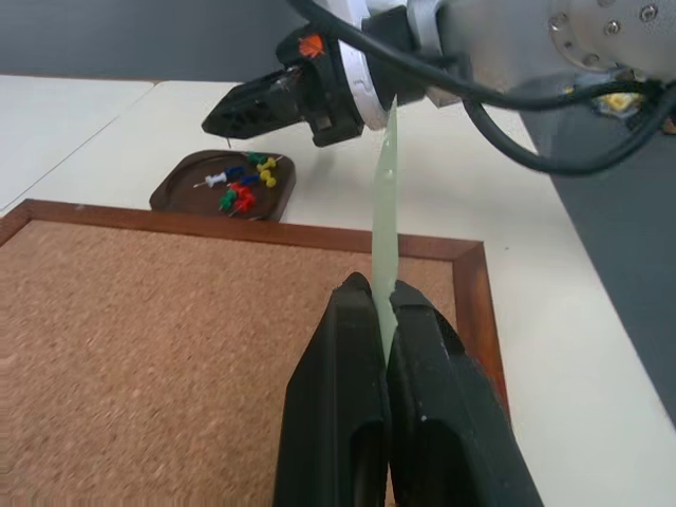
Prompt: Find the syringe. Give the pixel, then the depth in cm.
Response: This photo doesn't show any syringe.

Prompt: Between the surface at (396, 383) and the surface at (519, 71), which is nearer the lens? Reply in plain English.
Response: From the camera's viewpoint, the closer of the surface at (519, 71) and the surface at (396, 383) is the surface at (396, 383).

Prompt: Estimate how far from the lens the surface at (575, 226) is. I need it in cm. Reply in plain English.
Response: The distance between the lens and the surface at (575, 226) is 27.6 cm.

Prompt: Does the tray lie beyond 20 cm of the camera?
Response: yep

